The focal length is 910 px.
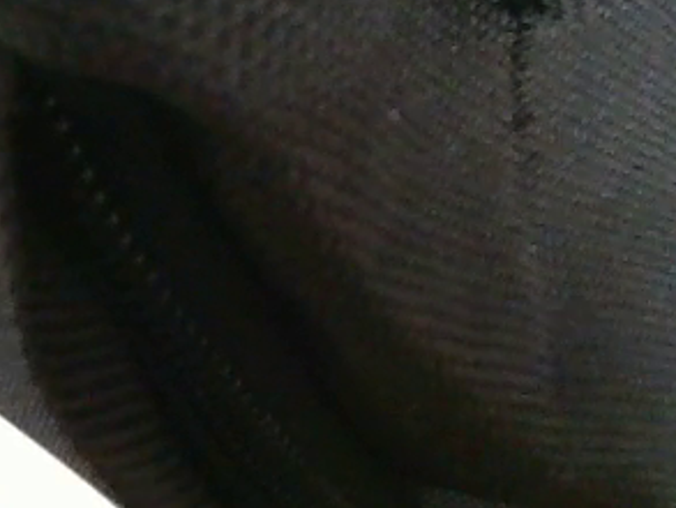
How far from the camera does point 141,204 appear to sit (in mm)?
62

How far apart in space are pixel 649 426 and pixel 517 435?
0.65 inches

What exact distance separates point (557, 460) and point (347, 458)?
2.3 centimetres

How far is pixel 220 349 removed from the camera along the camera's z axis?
6.9 centimetres

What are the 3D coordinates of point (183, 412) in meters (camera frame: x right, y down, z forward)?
(-0.012, 0.013, 0.072)

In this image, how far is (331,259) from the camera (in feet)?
0.218

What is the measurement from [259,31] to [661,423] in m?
0.061

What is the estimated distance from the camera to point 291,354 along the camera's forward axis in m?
0.074

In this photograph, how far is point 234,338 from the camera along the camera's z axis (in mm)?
69

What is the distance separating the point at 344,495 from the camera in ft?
0.255

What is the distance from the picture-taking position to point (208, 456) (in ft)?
0.241

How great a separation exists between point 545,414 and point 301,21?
0.151 feet

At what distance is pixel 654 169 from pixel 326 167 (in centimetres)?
3.6

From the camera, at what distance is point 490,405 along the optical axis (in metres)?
0.079

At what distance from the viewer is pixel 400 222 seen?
67mm

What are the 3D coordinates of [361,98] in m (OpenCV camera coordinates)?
(0.001, -0.010, 0.061)

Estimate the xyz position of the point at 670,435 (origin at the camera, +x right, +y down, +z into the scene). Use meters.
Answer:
(0.032, 0.018, 0.095)
